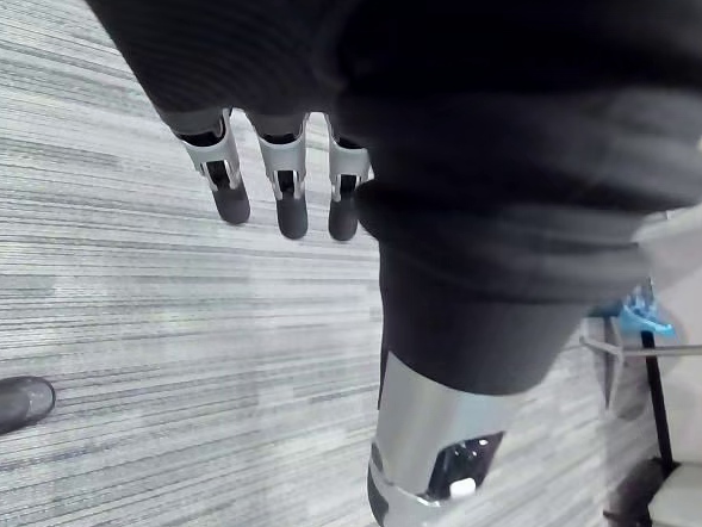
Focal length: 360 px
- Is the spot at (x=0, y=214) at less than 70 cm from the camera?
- yes
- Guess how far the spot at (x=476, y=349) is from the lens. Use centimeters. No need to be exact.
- 6 cm
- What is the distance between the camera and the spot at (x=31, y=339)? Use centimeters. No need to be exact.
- 47 cm
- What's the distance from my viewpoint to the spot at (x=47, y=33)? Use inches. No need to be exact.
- 21 in
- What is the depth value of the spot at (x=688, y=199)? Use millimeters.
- 54 mm
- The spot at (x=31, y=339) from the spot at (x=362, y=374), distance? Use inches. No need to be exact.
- 21 in
